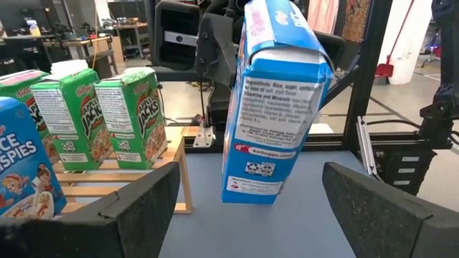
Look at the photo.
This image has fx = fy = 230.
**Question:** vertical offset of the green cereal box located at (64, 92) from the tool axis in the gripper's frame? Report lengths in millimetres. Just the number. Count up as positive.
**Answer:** 7

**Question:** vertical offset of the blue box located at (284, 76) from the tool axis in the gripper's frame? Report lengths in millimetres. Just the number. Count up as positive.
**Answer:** 45

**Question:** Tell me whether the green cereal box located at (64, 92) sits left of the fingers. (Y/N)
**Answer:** Y.

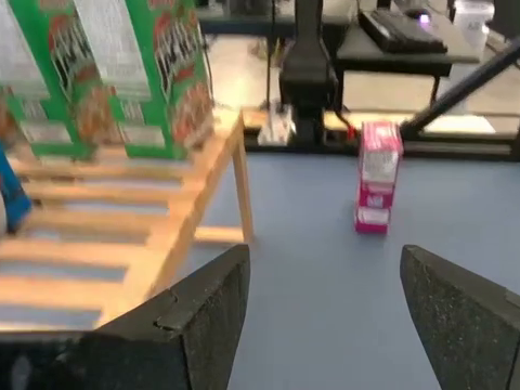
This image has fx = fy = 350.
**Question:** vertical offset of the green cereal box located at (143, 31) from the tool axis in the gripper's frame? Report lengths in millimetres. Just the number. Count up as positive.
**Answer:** 78

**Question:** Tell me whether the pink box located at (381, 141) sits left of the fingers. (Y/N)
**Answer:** N.

